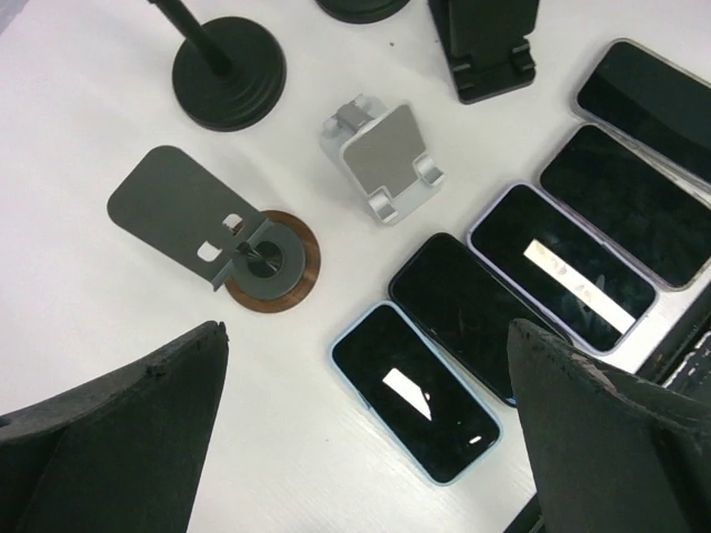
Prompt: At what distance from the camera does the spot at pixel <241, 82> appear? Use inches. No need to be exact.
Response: 18 inches

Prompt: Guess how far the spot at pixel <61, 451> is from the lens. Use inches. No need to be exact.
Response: 3 inches

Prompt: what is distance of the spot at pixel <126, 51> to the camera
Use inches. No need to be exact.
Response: 20 inches

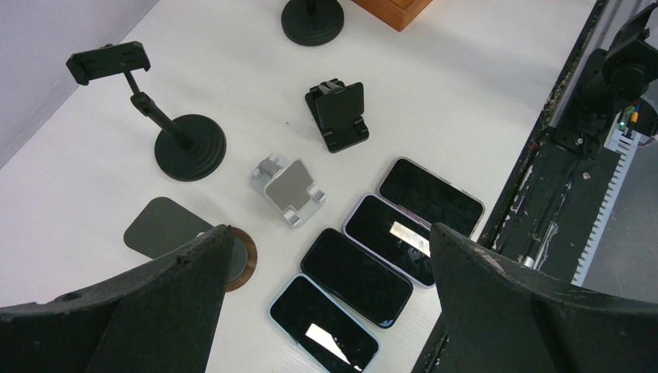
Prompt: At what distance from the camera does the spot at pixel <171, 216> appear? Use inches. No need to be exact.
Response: 15 inches

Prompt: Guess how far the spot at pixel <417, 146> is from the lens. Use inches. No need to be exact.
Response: 21 inches

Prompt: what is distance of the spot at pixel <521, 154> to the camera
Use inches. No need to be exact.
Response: 21 inches

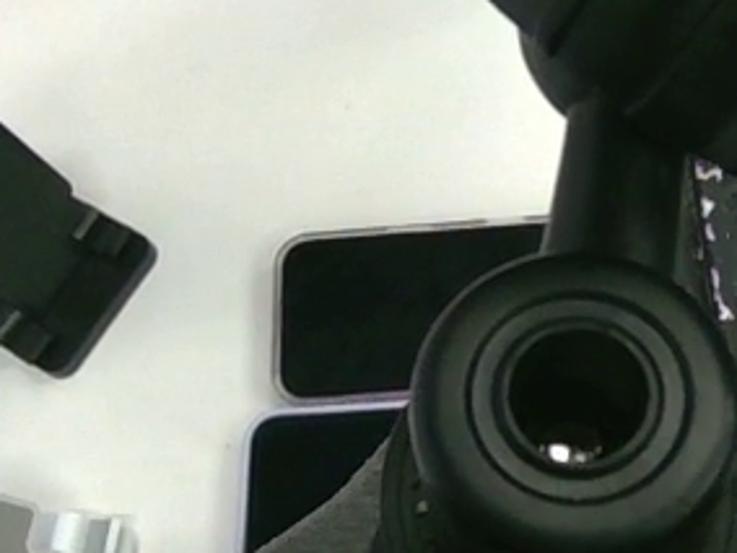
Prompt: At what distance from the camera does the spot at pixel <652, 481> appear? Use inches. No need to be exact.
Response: 4 inches

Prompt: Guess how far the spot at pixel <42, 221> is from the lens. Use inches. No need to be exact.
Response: 19 inches

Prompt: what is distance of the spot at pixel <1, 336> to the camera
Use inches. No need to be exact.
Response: 19 inches

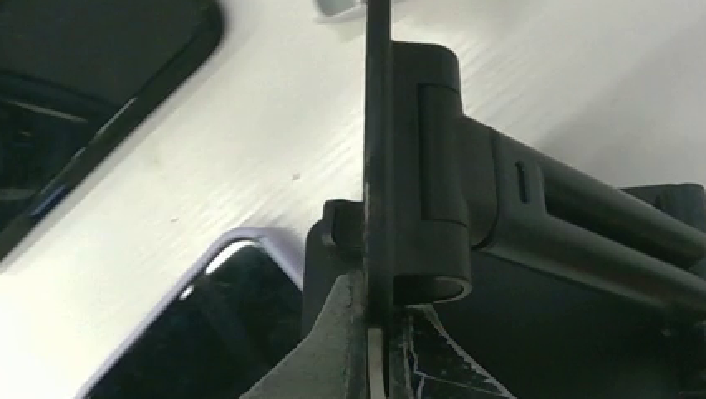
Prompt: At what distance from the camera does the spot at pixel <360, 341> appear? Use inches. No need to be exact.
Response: 4 inches

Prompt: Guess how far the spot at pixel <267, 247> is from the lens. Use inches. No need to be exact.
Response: 10 inches

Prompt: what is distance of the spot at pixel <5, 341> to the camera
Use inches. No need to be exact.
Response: 11 inches

